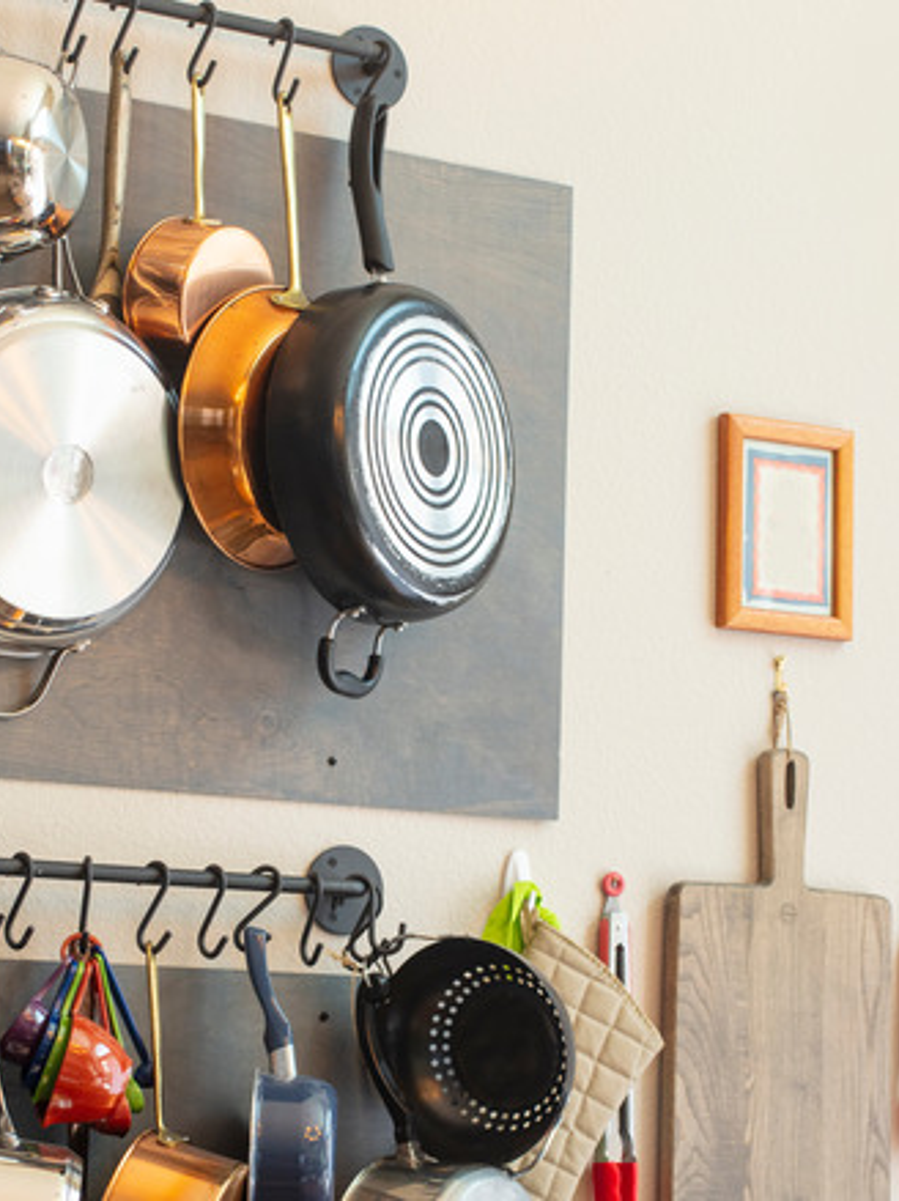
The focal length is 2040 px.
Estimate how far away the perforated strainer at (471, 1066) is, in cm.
170.0
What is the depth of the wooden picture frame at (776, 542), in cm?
204.5
